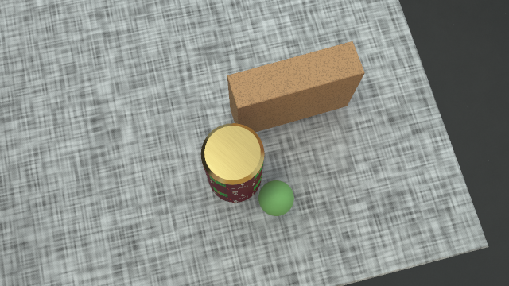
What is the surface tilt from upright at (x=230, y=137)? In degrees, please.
90°
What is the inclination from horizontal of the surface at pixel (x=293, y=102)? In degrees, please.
90°
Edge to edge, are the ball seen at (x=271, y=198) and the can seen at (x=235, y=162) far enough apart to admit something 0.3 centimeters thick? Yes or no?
yes
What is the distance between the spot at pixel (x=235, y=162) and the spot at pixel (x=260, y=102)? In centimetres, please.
7.6 centimeters
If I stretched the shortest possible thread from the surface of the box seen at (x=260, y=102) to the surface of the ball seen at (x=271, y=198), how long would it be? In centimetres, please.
7.1 centimeters
